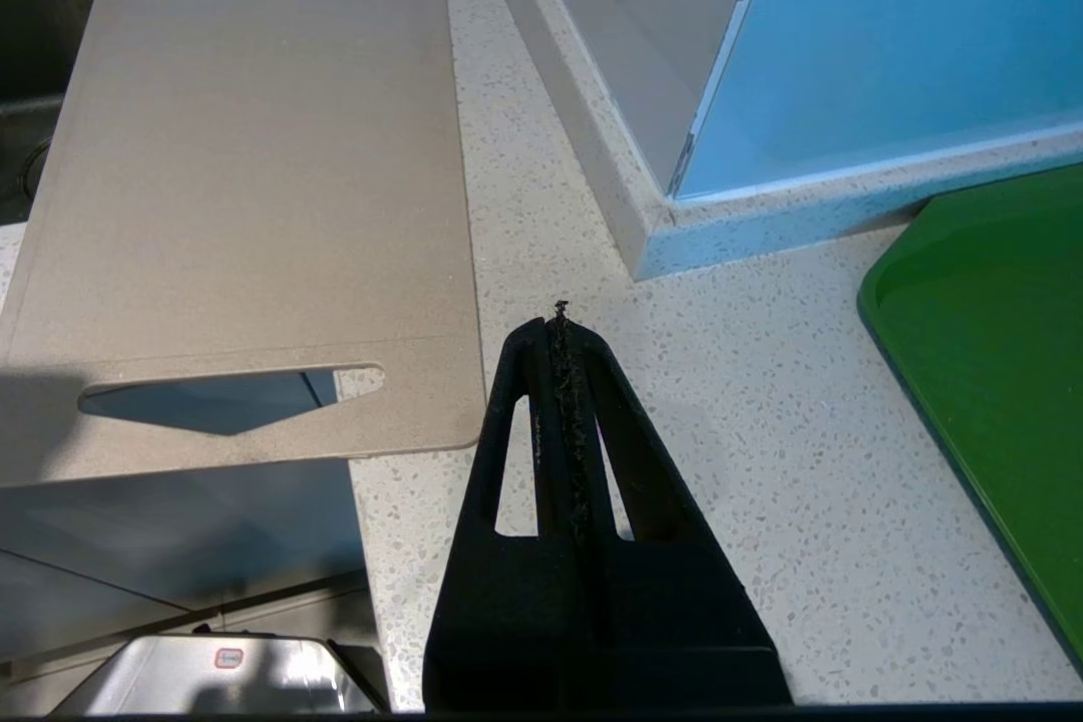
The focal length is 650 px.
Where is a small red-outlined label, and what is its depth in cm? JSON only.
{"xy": [230, 655], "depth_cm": 83.1}
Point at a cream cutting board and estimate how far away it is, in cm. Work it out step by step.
Position in the image: (247, 239)
Endpoints: (22, 246), (466, 208)
Span in the image = sqrt((466 - 22)^2 + (246 - 208)^2) = 446 px
Actual span ≈ 25.4 cm
Distance from the camera = focal length * actual span / span in the image = 650 * 25.4 / 446 = 37.0 cm
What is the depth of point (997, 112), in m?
0.34
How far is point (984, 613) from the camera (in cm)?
28.8
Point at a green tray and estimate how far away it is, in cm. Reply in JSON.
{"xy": [996, 292], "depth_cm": 37.0}
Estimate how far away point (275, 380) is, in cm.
33.4
